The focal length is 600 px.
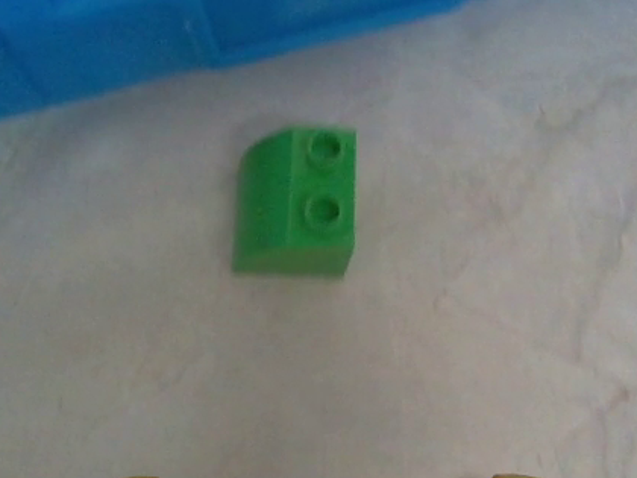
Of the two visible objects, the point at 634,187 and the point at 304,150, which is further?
the point at 634,187

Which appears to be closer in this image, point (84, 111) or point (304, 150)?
point (304, 150)

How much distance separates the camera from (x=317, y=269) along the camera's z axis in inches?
6.29

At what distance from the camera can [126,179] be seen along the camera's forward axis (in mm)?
173

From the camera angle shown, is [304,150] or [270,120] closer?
[304,150]

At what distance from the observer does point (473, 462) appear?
0.509 feet

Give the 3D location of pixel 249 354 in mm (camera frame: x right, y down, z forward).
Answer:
(-19, 31, 160)

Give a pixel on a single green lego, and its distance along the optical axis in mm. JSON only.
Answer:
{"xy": [296, 204], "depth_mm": 143}

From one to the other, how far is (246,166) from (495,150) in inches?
2.98

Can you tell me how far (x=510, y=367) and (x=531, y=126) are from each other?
0.075m

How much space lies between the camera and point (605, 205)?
180 mm

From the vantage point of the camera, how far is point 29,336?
0.520ft

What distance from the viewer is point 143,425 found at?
153mm

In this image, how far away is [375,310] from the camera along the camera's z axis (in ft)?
0.545

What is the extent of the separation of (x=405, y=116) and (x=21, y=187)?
114 millimetres

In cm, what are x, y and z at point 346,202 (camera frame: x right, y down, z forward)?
(0.7, -0.9, 14.5)

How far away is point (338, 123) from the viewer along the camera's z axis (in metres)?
0.183

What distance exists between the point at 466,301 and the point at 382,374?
0.032 meters
